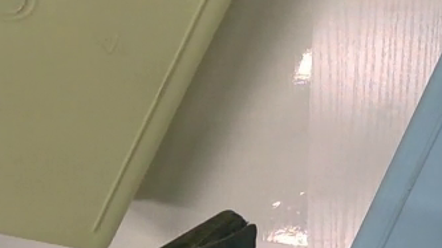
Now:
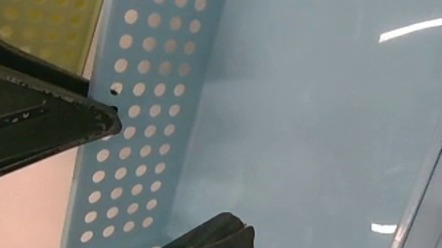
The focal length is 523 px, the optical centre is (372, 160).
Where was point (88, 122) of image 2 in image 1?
moved
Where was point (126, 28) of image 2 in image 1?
moved
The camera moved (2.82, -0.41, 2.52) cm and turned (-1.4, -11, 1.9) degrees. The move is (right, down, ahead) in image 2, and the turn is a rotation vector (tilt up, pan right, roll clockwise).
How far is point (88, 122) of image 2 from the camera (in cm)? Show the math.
Same point in image 1: it moved, so can't triangulate
Depth ~ 28.4 cm
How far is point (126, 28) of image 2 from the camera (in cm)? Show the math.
Same point in image 1: it moved, so can't triangulate
Depth ~ 30.1 cm
